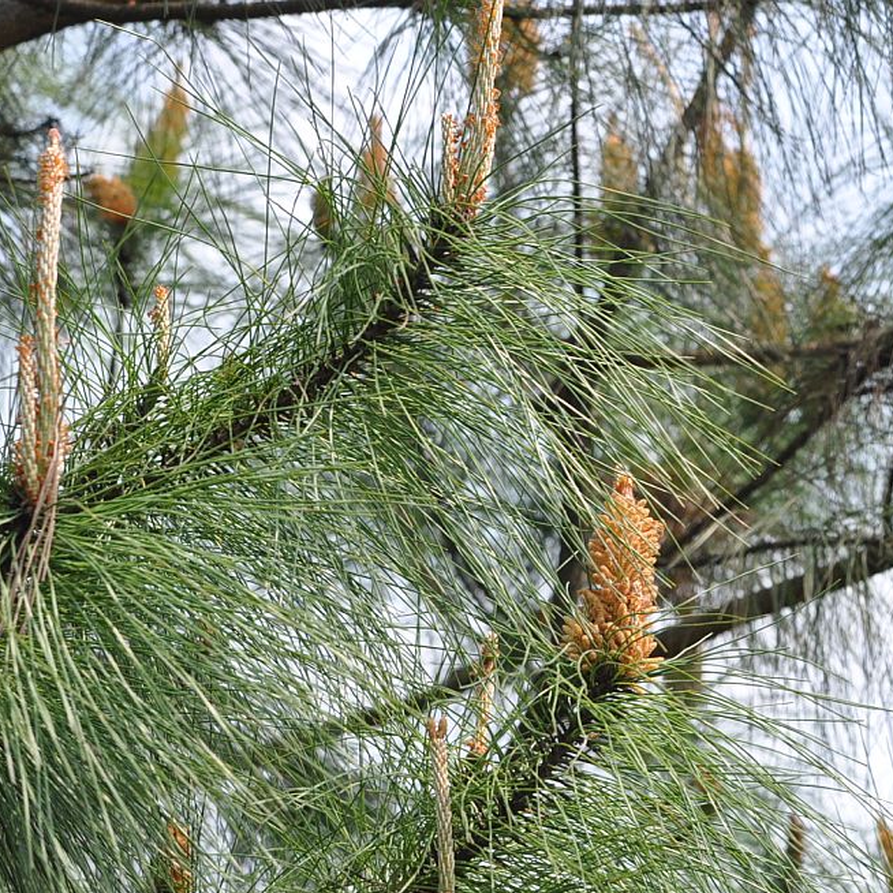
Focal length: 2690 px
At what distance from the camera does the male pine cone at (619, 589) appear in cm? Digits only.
95.8
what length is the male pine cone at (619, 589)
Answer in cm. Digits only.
6.7
